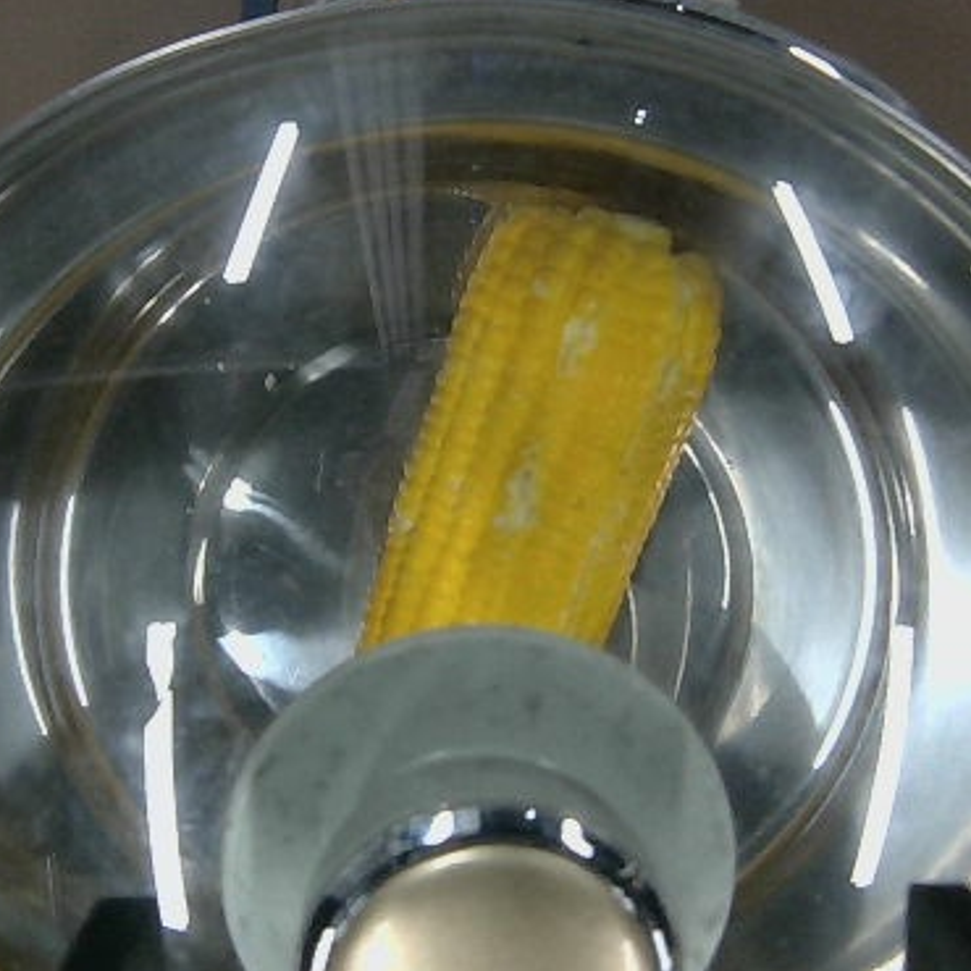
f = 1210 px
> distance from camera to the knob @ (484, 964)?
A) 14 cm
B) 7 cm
A
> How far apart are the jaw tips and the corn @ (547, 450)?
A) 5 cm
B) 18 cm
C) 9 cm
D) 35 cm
C
